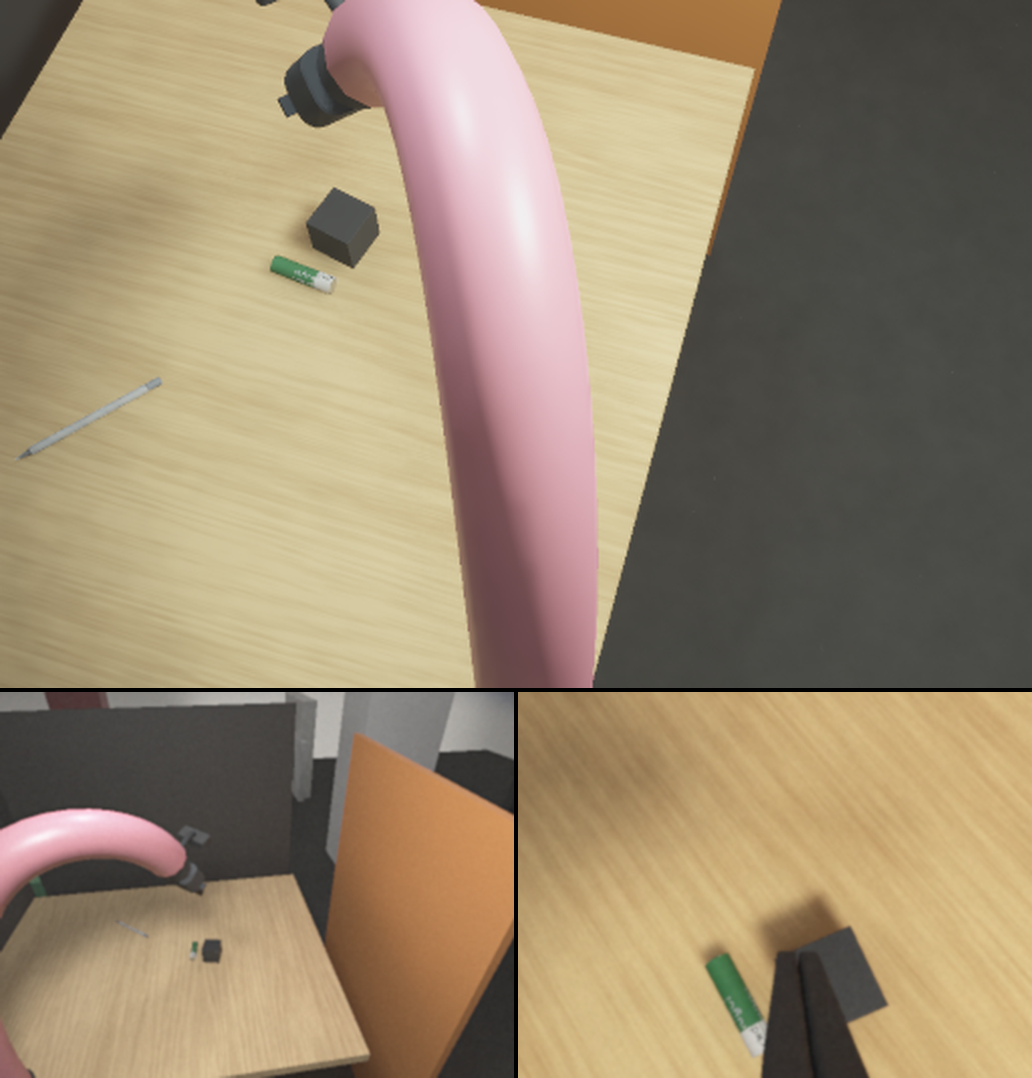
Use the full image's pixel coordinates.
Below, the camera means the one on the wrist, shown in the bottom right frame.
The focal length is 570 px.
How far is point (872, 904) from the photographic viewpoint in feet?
1.261

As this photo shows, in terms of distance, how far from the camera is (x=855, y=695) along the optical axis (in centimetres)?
41.7

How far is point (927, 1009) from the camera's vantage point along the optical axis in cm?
36.8

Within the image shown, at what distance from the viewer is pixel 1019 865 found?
0.381 metres

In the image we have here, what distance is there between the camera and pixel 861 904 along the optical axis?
38.5 centimetres

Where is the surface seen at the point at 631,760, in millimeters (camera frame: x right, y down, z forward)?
(-108, -95, 424)

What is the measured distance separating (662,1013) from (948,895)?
20.4cm

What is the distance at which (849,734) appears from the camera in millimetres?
411

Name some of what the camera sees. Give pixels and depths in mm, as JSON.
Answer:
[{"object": "cube", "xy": [849, 973], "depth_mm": 329}, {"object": "battery", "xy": [739, 1001], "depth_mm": 361}]

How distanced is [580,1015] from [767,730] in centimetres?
24.1

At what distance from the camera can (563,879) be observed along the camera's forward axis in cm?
40.9

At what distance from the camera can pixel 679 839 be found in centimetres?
40.7

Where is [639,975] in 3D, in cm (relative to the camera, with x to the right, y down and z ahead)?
(-9.2, 6.2, 38.9)
